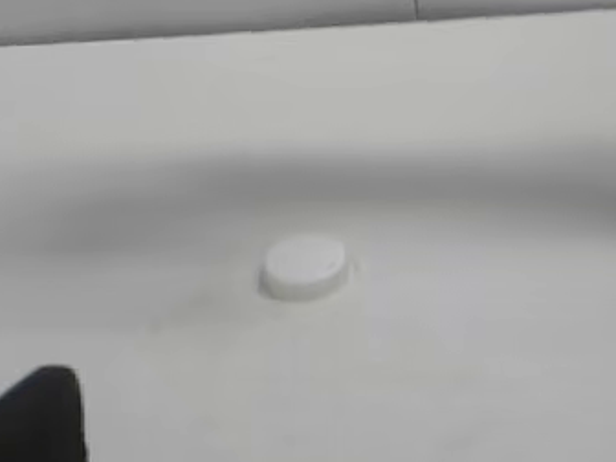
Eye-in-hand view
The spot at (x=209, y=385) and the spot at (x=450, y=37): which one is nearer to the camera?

the spot at (x=209, y=385)

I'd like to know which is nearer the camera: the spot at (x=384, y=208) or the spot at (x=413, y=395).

the spot at (x=413, y=395)

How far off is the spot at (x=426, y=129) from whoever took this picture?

537 millimetres

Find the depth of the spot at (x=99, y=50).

650 millimetres

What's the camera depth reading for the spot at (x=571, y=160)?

499 millimetres

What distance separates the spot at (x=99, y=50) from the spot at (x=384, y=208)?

286 millimetres

